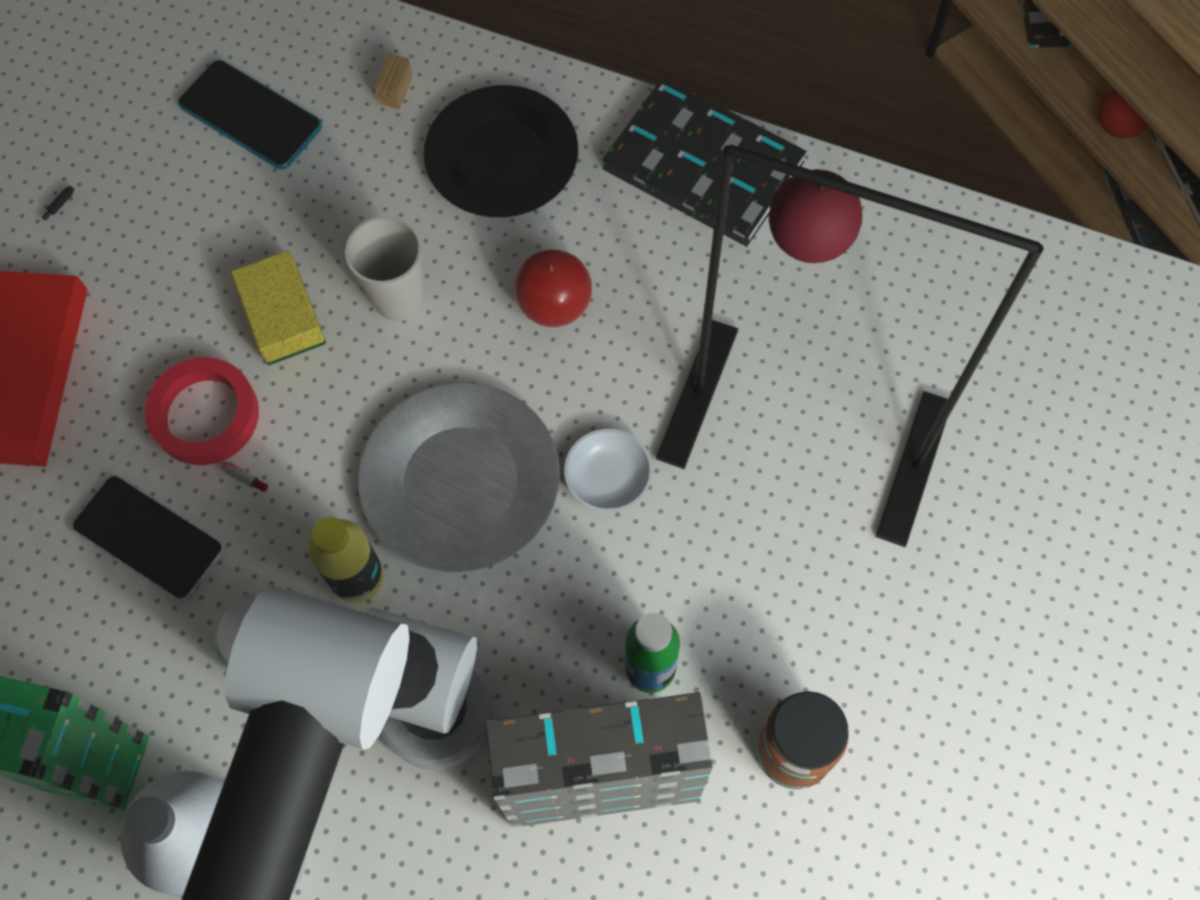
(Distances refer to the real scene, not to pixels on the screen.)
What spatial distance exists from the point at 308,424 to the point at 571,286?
0.296 m

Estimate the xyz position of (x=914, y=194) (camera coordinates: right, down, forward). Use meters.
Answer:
(0.332, -0.270, 1.483)

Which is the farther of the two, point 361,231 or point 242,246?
point 242,246

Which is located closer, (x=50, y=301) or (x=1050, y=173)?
(x=50, y=301)

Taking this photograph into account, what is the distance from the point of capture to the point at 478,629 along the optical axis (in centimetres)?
132.0

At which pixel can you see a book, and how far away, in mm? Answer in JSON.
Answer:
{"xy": [690, 158], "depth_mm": 1478}

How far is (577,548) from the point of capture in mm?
1347

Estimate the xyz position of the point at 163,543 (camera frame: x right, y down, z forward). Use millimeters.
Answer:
(-419, 90, 1346)

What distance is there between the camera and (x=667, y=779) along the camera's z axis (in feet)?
3.595

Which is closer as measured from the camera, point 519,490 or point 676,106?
point 519,490

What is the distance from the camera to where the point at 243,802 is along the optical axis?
0.814 metres

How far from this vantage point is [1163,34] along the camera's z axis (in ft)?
6.031

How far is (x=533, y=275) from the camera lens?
4.515 ft

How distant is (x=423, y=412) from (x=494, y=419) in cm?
7.1

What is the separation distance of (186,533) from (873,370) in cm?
69.4

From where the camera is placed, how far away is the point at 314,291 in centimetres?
145.1

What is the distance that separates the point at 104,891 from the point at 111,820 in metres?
0.061

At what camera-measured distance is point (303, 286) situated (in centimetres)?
141.4
